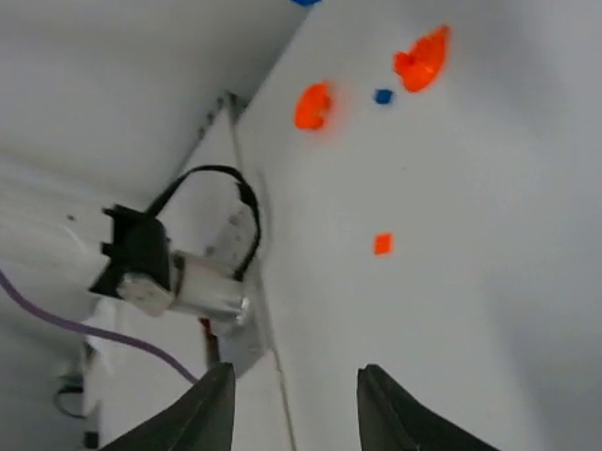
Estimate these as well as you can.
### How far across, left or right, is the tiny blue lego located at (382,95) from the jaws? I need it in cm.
The arm's lateral step to align the jaws with the tiny blue lego located at (382,95) is 7.4 cm to the right.

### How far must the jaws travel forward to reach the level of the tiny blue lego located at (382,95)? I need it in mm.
The along-axis distance from the fingertips to the tiny blue lego located at (382,95) works out to 355 mm.

